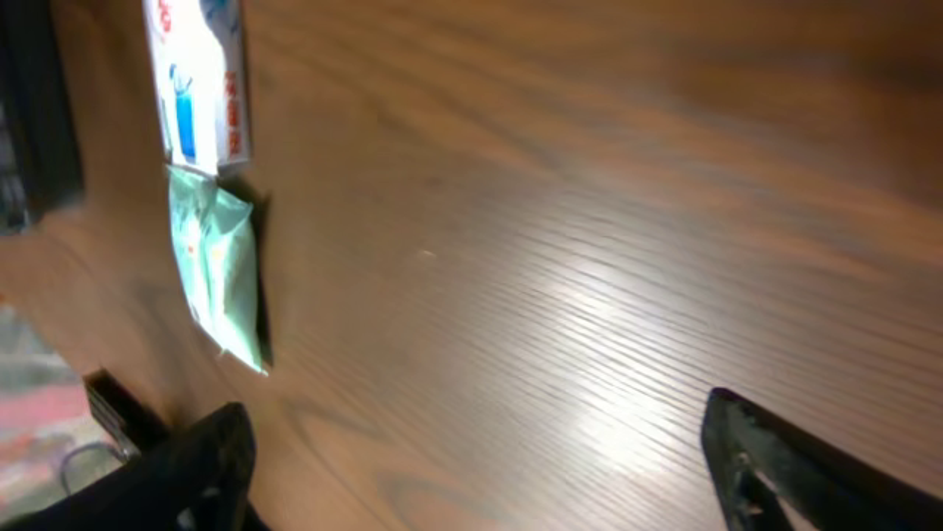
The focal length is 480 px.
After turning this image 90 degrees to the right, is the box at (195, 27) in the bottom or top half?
top
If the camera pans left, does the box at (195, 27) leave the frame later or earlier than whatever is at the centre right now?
later
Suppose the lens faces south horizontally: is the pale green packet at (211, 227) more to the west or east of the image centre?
east
